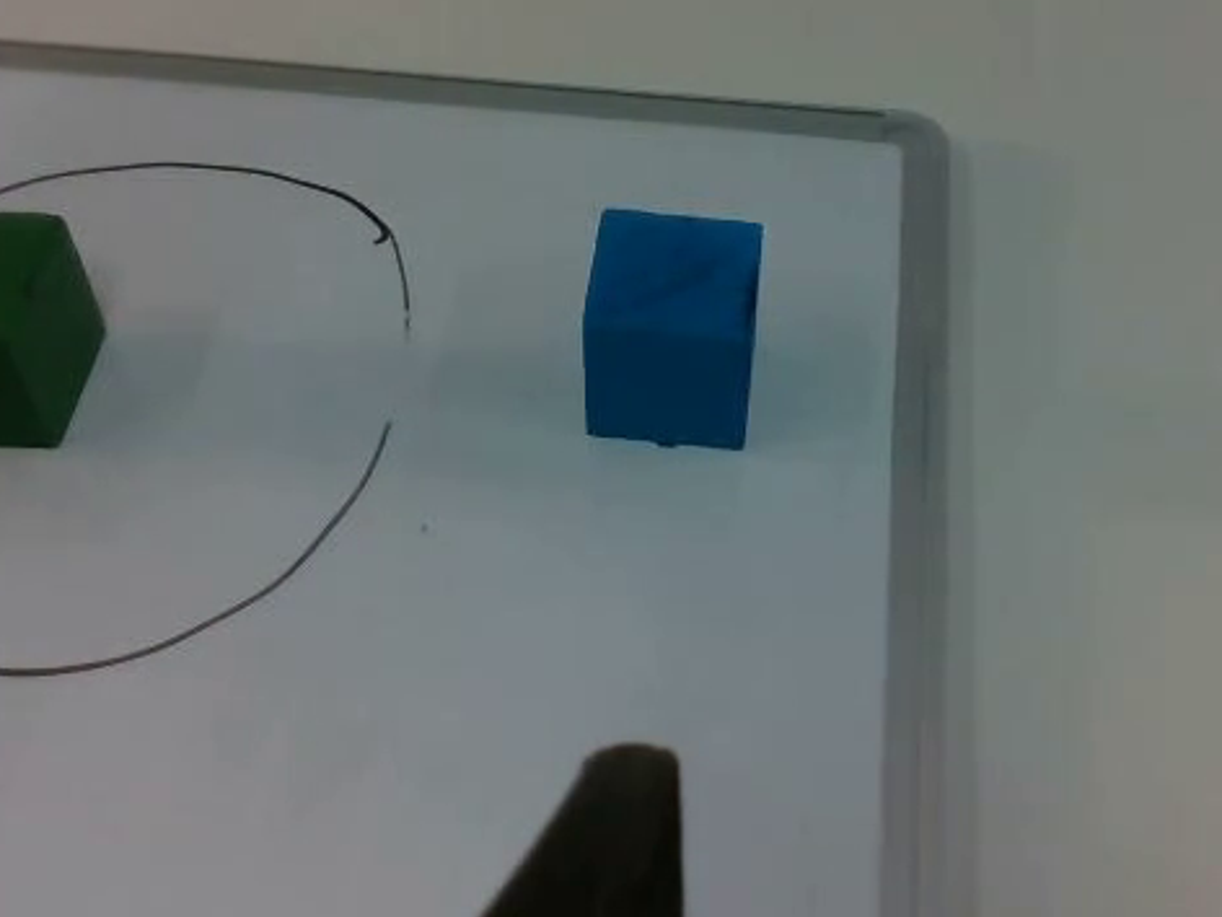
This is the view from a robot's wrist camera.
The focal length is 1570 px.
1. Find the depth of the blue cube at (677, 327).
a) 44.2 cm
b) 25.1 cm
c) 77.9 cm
a
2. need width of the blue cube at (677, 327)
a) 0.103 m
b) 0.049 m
b
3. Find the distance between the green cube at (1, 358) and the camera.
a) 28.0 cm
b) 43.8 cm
b
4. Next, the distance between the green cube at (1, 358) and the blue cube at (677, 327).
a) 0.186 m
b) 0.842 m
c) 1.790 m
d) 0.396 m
a
